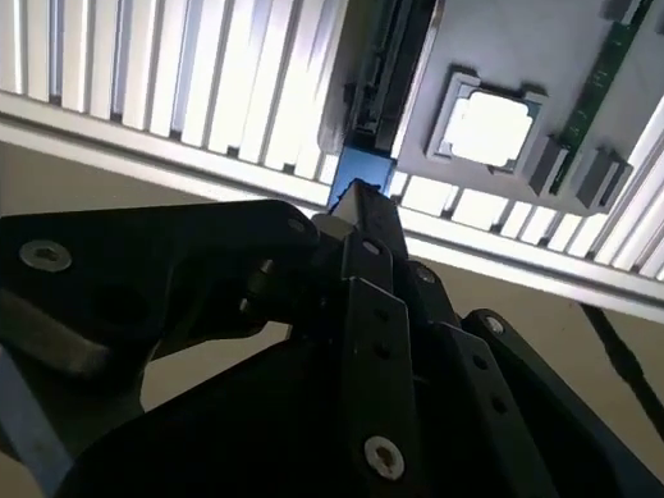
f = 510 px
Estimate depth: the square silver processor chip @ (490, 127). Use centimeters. 30.9 cm
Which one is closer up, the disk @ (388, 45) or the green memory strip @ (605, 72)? the disk
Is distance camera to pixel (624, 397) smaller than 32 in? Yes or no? no
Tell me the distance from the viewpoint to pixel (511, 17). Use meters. 0.286 m
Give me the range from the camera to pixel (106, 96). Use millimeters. 335 mm
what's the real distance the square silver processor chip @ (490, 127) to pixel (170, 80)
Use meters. 0.206 m
